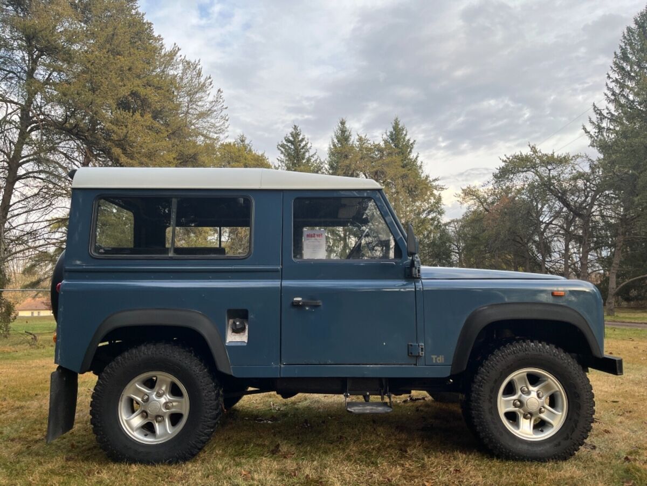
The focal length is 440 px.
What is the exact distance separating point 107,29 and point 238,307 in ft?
52.5

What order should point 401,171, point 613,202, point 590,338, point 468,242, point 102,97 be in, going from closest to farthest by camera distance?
point 590,338, point 102,97, point 613,202, point 401,171, point 468,242

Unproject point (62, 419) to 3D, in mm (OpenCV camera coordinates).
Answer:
(-2002, 1356, 3408)

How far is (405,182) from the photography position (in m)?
32.7

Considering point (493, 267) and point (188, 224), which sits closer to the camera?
point (188, 224)

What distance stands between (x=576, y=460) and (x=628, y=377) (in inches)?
152

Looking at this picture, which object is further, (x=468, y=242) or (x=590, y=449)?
(x=468, y=242)

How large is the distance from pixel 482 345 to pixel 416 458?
1.05 m

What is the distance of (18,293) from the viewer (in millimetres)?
14406

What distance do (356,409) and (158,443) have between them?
5.05 ft

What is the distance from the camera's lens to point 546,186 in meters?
26.0

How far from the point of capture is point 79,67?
1420cm

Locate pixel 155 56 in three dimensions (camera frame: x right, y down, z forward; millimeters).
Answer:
(-7041, -7809, 18609)

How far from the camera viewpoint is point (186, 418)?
341 centimetres

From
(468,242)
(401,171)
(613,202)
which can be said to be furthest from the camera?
(468,242)

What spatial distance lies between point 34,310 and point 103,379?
1189 inches

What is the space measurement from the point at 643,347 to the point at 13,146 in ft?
59.7

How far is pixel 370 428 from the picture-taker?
424 cm

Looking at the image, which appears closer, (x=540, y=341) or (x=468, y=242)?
(x=540, y=341)

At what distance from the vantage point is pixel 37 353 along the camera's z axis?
10.8 meters

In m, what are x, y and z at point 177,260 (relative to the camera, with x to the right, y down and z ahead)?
(-1.17, 0.14, 3.55)

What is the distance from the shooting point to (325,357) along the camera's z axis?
341cm

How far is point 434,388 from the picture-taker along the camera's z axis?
12.2 feet
